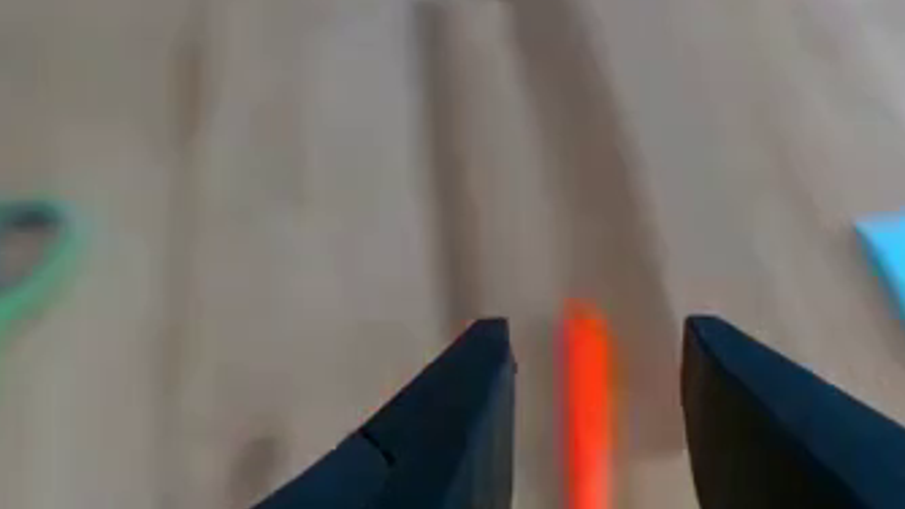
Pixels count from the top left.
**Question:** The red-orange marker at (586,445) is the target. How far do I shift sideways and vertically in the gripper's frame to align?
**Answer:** 8 millimetres to the right; 124 millimetres down

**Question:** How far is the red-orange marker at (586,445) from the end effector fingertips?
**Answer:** 196 millimetres

